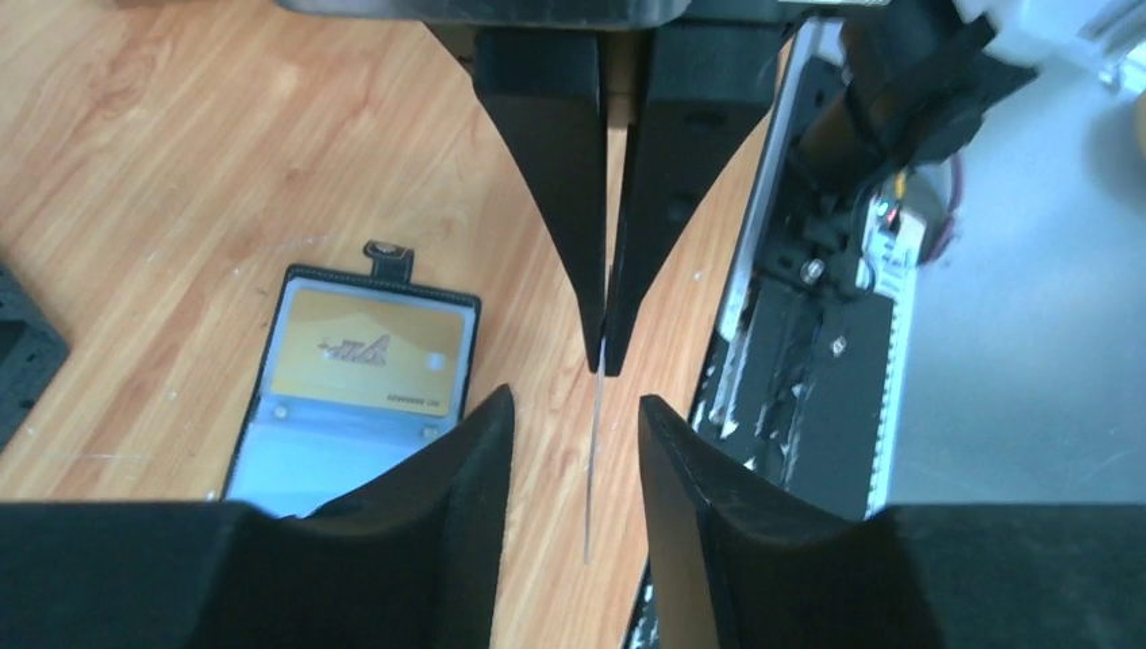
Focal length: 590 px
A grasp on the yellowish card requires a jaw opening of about five centimetres.
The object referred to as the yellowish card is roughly nine centimetres long.
